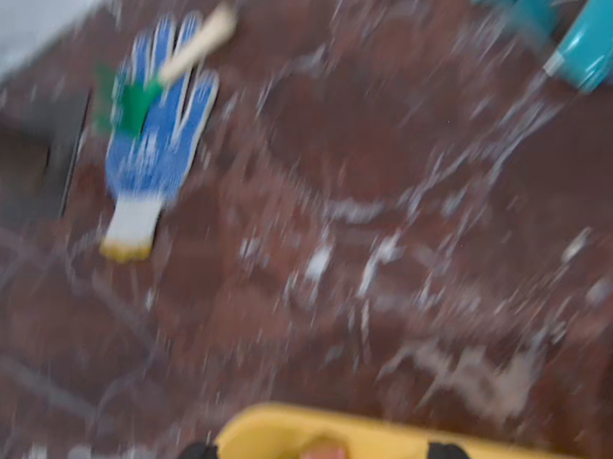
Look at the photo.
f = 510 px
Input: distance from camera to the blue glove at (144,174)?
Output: 470 mm
